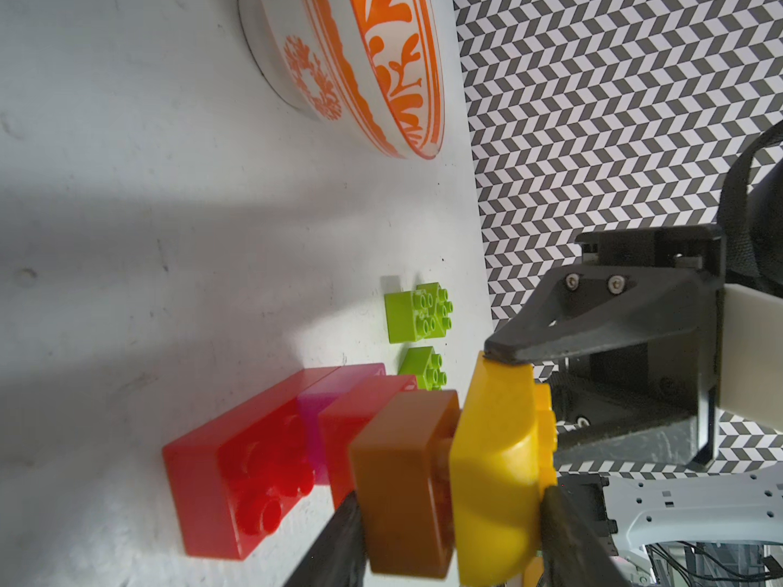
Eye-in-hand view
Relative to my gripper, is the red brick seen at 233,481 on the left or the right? Left.
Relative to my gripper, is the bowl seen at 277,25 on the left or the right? Left.
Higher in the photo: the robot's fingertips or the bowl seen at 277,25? The bowl seen at 277,25.
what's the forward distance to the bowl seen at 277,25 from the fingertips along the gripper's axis 87 millimetres.
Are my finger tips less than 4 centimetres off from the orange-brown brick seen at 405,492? Yes.
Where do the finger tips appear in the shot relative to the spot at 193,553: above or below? Above.
